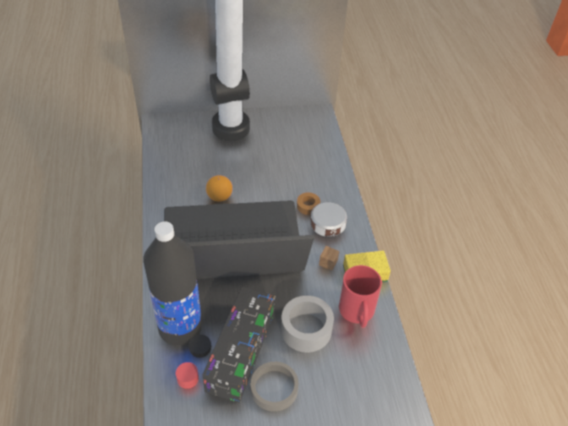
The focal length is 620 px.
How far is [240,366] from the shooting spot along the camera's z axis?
3.810ft

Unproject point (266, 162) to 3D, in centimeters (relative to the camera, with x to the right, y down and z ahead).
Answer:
(-4.5, -13.1, 163.0)

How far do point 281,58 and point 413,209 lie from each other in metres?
1.05

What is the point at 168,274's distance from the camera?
3.584 ft

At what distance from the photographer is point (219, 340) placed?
3.925ft

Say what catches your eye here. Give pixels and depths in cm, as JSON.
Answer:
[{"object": "mug", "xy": [359, 285], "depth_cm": 134.1}, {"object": "can", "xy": [328, 219], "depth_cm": 146.0}]

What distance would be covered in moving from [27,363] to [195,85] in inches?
40.34

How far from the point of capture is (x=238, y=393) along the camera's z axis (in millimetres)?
1160

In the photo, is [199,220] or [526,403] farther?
[526,403]

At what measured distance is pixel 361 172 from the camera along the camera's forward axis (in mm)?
2607

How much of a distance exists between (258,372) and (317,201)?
0.48 metres

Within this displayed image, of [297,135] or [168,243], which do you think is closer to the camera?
[168,243]

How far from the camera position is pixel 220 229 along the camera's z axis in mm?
1458

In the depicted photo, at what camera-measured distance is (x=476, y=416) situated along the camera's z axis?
1905mm

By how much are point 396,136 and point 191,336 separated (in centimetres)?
176.2

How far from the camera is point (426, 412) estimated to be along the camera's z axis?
118.5cm

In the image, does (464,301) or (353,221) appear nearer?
(353,221)

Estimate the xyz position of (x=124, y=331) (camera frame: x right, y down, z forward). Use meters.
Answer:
(-0.519, 0.387, 2.070)
